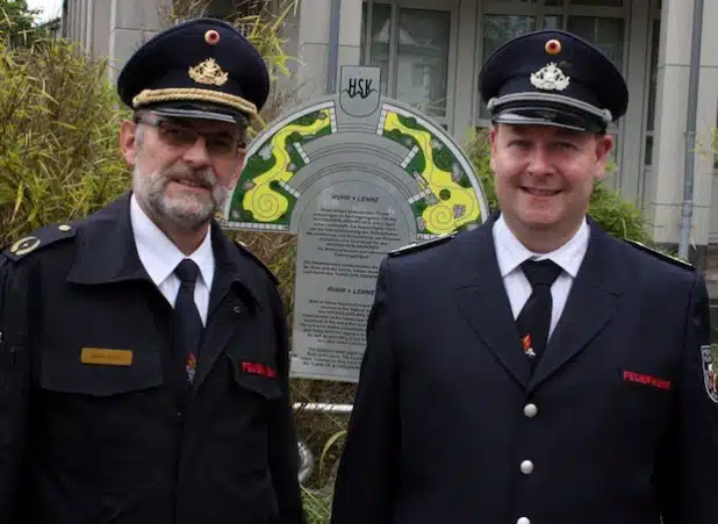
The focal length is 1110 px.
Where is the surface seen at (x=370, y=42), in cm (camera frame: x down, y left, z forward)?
(-303, -15, 1531)

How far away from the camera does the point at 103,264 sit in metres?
2.71

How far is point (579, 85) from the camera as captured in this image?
2.75 metres

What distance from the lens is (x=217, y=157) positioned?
9.57ft

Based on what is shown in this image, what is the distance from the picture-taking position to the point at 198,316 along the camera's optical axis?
9.14 ft

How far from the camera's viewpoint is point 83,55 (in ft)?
19.4

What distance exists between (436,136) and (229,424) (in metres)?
2.01

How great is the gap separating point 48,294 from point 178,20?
3.46 meters

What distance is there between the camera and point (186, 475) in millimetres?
2678

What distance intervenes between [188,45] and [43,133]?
2342mm

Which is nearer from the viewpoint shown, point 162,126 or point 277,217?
point 162,126

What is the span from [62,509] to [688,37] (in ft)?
40.0

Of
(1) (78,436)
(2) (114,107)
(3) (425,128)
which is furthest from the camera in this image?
(2) (114,107)

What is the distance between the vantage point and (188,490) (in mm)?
2680

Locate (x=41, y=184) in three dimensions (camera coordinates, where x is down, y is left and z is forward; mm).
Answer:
(-337, 1377, 4805)

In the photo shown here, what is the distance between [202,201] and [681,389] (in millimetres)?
1269

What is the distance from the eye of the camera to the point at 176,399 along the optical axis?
2.69 metres

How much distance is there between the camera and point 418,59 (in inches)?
611

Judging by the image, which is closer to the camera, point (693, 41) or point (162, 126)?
point (162, 126)

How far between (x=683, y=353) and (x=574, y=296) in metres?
0.29

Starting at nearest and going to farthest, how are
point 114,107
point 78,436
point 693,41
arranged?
point 78,436 → point 114,107 → point 693,41

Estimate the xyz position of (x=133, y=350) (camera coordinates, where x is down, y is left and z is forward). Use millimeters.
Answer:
(213, 544, 2668)

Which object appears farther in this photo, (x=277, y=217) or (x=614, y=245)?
(x=277, y=217)
